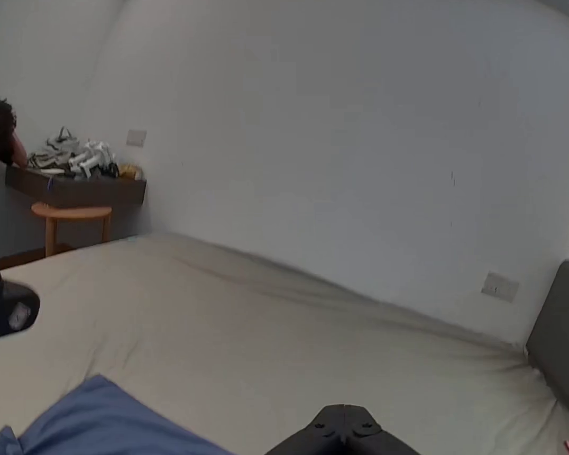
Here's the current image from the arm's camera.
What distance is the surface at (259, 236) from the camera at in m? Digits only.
1.50
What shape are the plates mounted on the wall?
The wall plates are rectangular.
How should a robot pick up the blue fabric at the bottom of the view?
Pinch a raised fold or edge of the cloth and lift it gently so it doesn't slip or snag.
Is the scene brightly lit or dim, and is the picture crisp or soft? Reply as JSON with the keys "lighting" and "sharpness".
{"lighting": "dim", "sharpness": "soft"}
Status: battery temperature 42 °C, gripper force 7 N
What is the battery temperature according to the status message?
42 °C
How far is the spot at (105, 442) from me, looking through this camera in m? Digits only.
0.35
